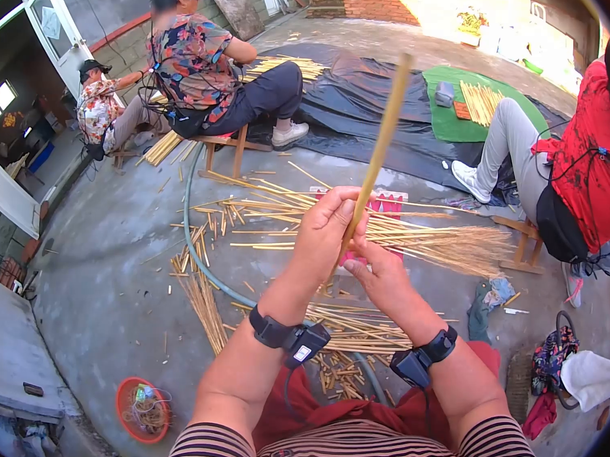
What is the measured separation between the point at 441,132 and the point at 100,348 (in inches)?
79.86

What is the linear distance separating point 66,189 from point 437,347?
106.90 inches

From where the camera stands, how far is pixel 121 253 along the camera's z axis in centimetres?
106.0

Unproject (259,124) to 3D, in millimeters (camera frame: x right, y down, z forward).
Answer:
(-281, -666, 1478)

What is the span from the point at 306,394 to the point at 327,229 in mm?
346

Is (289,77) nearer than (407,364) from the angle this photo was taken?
No

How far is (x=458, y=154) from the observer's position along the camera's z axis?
3.488 ft

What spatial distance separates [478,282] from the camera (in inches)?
31.27

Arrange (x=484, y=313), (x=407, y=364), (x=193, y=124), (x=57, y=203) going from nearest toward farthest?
(x=407, y=364)
(x=484, y=313)
(x=193, y=124)
(x=57, y=203)

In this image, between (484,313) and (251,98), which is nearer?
(484,313)

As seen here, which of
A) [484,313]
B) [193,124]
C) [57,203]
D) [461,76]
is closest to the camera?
[484,313]

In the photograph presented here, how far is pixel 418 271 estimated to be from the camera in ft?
2.876

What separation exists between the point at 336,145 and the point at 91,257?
158.2 cm

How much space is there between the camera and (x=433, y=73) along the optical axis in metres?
1.226

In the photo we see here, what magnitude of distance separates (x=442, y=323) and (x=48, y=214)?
2787 mm

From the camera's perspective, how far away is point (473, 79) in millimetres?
1175

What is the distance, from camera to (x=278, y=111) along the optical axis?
41.58 inches

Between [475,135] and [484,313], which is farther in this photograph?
[475,135]

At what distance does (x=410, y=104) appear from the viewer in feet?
3.925

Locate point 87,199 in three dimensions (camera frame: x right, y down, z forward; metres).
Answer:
(-1.658, -0.223, 1.359)

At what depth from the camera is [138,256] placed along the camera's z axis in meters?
1.026

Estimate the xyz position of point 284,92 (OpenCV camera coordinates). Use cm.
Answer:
(-7.9, -58.8, 96.1)

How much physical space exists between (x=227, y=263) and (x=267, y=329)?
2.401 feet
